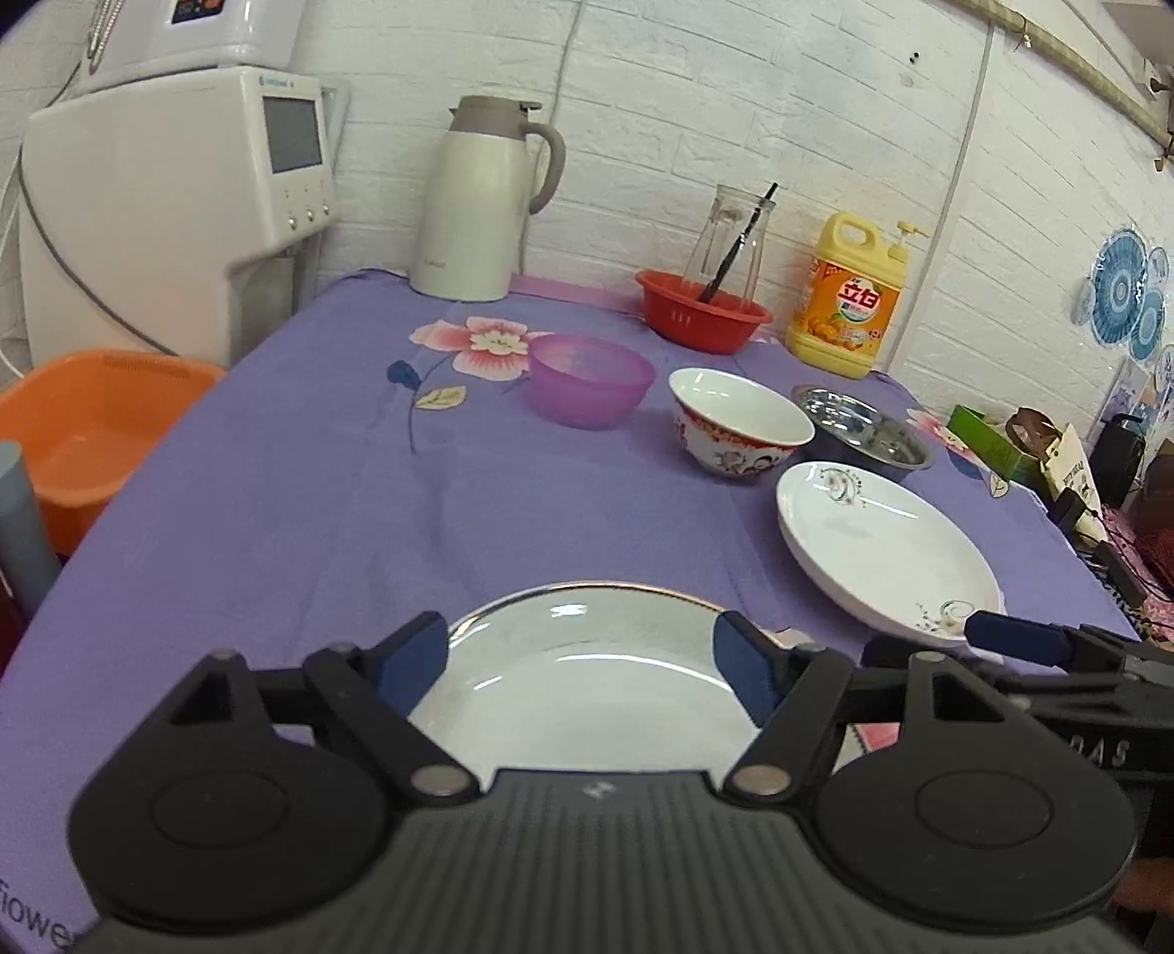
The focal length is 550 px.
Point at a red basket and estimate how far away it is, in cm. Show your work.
Pixel: (719, 326)
Endpoints: (644, 297), (752, 335)
Size in the image = √((752 − 644)² + (335 − 297)²) = 114 px
True size ≈ 14.0 cm
Depth = focal length × true size / size in the image = 550 × 14.0 / 114 = 67.5 cm
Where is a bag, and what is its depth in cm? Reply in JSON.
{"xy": [1033, 432], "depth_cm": 81.1}
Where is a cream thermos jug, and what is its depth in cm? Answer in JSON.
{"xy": [478, 203], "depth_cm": 55.1}
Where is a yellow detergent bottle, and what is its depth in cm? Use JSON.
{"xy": [853, 279], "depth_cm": 67.4}
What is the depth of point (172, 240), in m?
0.410
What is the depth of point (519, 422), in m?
0.385
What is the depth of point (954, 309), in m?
0.824
